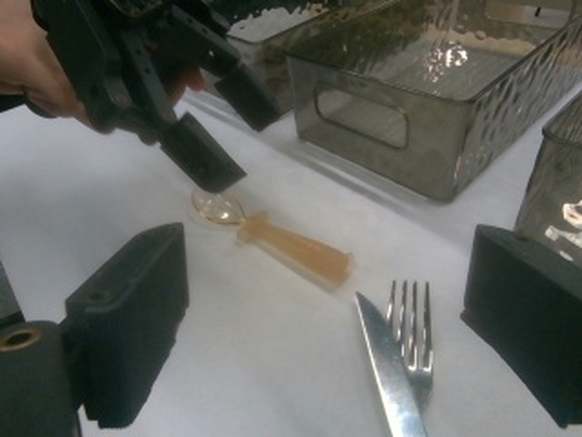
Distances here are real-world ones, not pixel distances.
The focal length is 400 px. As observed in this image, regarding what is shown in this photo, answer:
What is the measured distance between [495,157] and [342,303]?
0.168 meters

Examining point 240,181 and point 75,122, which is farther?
point 75,122

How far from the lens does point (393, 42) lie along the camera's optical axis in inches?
15.50

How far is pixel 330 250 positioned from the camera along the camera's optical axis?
9.50 inches

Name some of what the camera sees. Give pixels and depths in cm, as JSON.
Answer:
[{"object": "fork", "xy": [410, 328], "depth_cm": 20.7}, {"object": "knife", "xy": [388, 363], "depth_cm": 19.0}]

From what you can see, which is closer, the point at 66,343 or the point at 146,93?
the point at 66,343

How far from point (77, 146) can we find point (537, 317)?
42.2 cm

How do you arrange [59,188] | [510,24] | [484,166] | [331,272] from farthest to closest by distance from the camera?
[510,24], [59,188], [484,166], [331,272]

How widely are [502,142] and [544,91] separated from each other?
6.3 cm

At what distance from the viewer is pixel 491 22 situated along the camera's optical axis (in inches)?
16.67

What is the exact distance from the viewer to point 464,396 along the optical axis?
180 millimetres

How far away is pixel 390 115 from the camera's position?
0.286m

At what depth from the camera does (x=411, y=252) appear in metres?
0.244

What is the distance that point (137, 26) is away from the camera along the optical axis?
0.624 feet

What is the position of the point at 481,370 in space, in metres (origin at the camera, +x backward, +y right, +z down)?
(-0.187, 0.090, 0.072)

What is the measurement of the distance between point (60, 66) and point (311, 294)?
0.170m

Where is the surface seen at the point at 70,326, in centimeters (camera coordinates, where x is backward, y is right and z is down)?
(-6.1, -3.4, 1.7)

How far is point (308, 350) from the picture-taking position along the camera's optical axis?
20.6 cm
